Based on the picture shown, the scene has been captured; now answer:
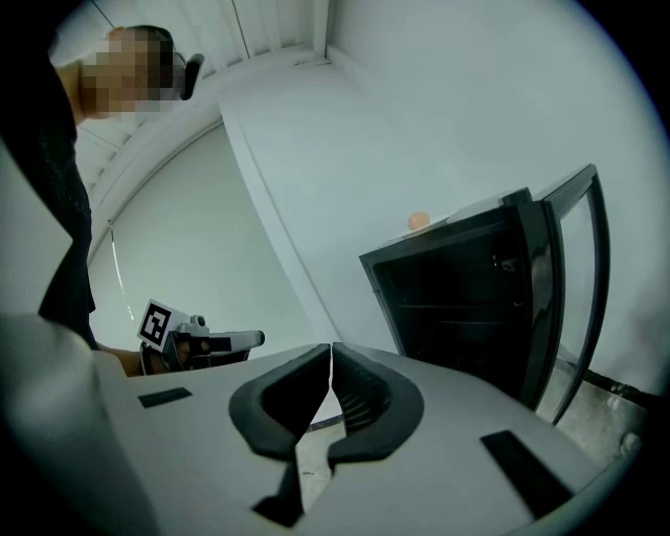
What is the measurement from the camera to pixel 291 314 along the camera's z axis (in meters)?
0.968

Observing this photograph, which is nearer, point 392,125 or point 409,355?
point 409,355

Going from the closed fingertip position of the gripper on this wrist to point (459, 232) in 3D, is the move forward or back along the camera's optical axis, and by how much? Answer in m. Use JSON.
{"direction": "forward", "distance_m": 0.108}

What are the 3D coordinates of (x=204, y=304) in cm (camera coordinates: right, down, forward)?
(-92.1, 27.0, 91.1)

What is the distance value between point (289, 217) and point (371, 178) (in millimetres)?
490

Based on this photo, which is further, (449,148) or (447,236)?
(449,148)

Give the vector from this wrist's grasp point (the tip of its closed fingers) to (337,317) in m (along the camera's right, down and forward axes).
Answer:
(0.018, 0.221, 0.704)

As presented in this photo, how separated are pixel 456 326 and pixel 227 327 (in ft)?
4.263

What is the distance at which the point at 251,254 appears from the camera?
92.7 centimetres

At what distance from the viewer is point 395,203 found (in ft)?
2.647

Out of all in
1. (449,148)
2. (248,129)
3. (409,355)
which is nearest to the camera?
(409,355)

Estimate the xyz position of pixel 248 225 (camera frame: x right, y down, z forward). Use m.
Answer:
(-0.553, -0.257, 0.917)

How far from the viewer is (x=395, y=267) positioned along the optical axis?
416 millimetres

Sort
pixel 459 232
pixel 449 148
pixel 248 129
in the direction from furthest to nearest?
pixel 248 129 > pixel 449 148 > pixel 459 232

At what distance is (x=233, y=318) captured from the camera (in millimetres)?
937

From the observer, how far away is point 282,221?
0.774 m

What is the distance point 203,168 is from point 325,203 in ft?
3.354

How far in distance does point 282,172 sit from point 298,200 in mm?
198

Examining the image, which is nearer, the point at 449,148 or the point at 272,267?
the point at 449,148

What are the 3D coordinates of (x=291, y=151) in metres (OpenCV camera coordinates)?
(-0.248, -0.648, 0.762)

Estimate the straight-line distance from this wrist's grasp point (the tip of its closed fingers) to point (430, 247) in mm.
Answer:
258

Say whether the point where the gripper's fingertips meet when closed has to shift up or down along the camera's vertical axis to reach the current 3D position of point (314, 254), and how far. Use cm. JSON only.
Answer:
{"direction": "up", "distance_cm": 10.8}

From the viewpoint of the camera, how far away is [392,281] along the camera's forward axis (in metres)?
0.417

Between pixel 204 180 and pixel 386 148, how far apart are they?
1261 mm

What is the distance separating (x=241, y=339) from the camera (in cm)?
19.0

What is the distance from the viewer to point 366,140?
0.783 m

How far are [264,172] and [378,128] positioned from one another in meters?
0.742
